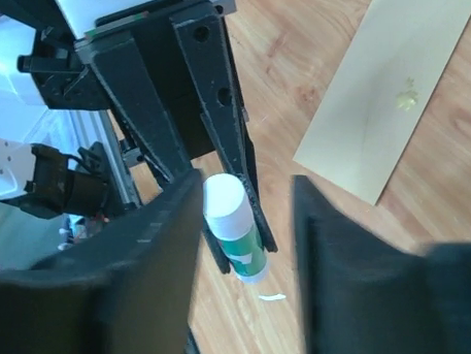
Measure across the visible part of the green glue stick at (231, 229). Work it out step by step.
Real span ≈ 1.8 cm
Edges: (214, 235), (253, 222)
Apparent span = √((253 - 214)² + (235 - 222)²) = 41 px
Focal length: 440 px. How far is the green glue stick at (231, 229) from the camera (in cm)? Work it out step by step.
Depth = focal length · real span / apparent span = 440 · 1.8 / 41 = 19.3 cm
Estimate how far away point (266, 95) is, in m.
0.53
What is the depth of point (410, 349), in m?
0.04
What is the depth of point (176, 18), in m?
0.20
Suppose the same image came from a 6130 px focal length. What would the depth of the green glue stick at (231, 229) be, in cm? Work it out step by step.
Depth = focal length · real span / apparent span = 6130 · 1.8 / 41 = 269.1 cm
